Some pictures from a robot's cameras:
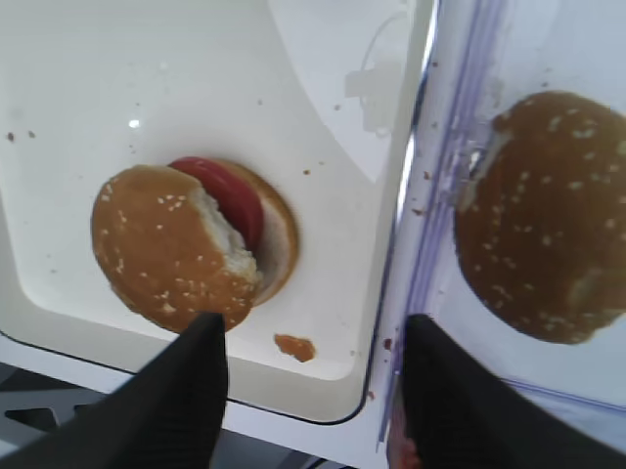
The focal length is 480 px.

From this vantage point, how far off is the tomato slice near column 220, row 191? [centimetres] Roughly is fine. 22 cm
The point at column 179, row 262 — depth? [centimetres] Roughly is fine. 20 cm
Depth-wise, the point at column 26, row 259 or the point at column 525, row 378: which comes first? The point at column 525, row 378
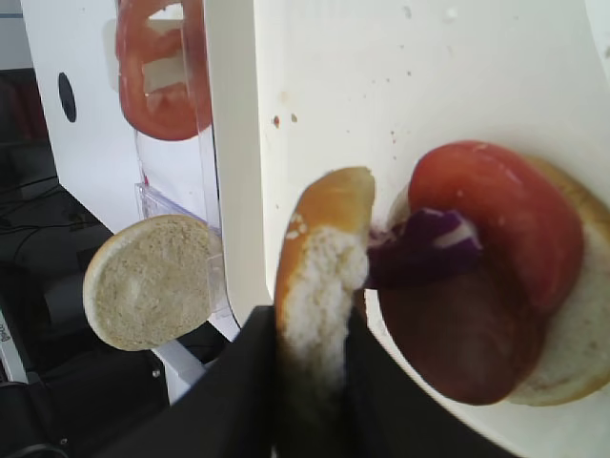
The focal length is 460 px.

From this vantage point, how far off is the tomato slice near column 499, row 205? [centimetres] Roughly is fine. 13 cm
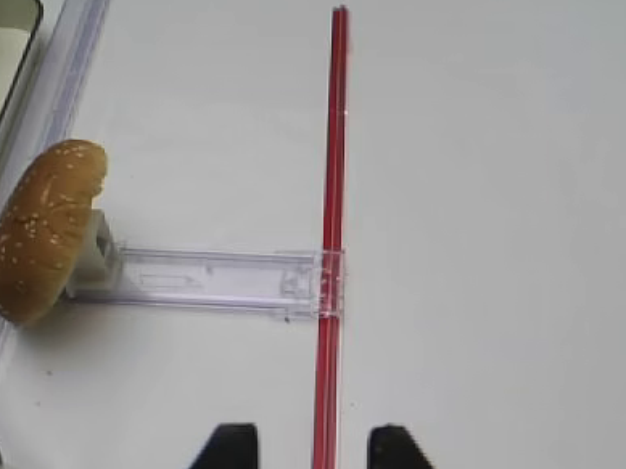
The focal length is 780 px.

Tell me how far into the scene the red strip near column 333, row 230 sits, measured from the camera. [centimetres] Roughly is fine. 43 cm
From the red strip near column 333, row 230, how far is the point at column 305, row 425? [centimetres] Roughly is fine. 11 cm
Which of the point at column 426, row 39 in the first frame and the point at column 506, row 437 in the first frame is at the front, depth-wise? The point at column 506, row 437 in the first frame
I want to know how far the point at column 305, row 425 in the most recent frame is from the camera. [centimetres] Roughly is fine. 36 cm
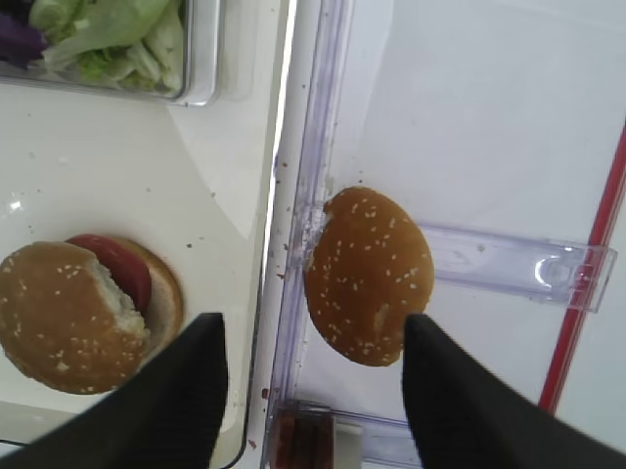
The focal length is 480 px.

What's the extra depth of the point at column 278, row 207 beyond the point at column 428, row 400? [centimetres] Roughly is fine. 18 cm
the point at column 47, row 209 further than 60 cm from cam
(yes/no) No
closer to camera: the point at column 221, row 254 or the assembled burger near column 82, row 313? The assembled burger near column 82, row 313
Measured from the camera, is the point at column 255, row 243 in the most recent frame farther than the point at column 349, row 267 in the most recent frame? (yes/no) Yes
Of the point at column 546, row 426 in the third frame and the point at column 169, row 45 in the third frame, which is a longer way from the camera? The point at column 169, row 45 in the third frame
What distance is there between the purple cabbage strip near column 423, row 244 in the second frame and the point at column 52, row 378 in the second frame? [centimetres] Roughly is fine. 41 cm
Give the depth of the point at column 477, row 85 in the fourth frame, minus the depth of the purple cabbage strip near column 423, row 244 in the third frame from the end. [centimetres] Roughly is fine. 12 cm
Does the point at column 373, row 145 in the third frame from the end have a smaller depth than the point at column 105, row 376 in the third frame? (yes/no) Yes
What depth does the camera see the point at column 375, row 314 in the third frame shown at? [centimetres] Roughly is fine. 39 cm
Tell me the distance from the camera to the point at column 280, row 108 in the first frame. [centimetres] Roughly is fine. 23 cm
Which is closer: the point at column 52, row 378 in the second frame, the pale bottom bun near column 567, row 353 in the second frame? The pale bottom bun near column 567, row 353 in the second frame
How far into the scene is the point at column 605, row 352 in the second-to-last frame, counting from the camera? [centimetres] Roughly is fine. 38 cm
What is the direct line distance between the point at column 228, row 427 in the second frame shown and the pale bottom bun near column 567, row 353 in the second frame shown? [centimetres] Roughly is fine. 11 cm
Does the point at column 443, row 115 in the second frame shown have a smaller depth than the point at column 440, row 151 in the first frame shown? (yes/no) Yes
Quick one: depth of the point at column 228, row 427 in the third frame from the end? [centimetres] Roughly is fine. 7 cm
